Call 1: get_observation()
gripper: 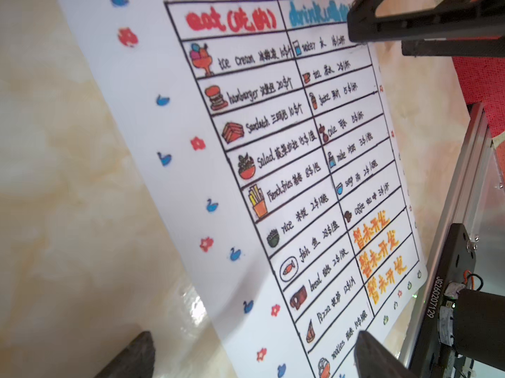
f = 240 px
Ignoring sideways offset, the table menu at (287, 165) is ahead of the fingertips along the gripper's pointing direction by 7.5 cm.
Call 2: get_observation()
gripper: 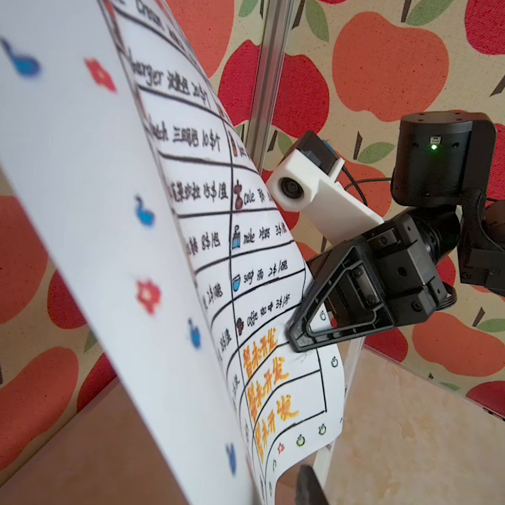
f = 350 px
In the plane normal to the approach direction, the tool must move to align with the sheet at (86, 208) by 2.6 cm left and 7.5 cm up.
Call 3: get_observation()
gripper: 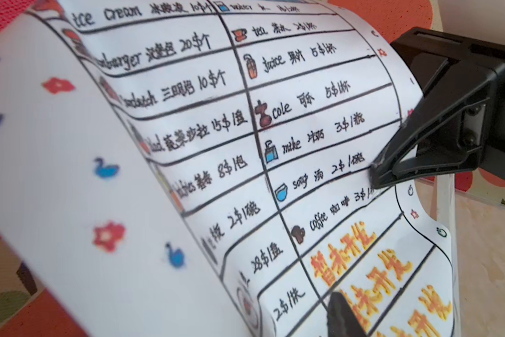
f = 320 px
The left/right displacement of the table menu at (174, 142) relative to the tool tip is 3.4 cm left.
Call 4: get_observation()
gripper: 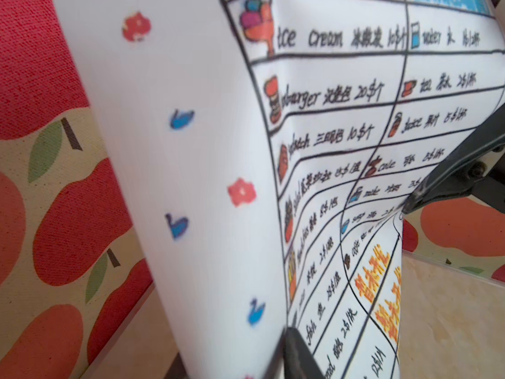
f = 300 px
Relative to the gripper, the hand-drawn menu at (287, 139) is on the right.
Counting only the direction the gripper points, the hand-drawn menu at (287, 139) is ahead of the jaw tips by 1.2 cm.
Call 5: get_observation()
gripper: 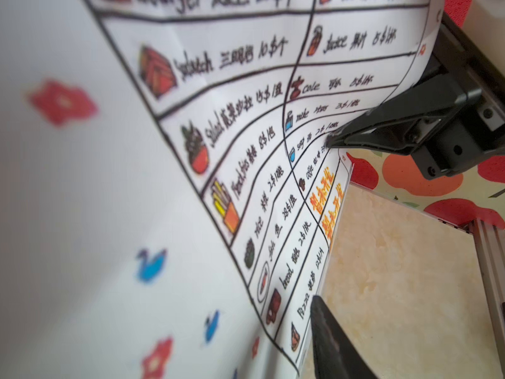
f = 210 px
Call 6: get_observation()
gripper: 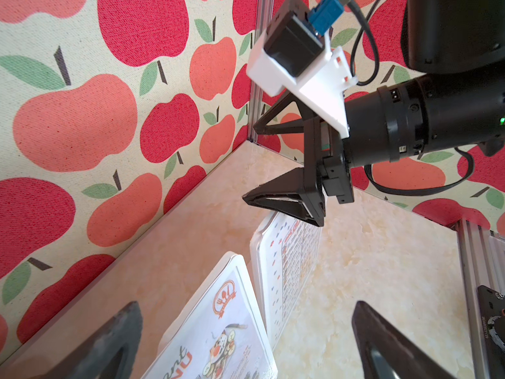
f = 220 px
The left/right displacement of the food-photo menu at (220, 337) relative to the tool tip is 2.5 cm left.
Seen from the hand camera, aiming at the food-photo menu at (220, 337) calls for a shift down.
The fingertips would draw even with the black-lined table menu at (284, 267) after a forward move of 16.0 cm.
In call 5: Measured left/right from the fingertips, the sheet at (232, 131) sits 1.3 cm left.
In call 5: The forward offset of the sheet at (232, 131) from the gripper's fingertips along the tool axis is 1.4 cm.
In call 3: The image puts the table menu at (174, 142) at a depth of 10.3 cm.
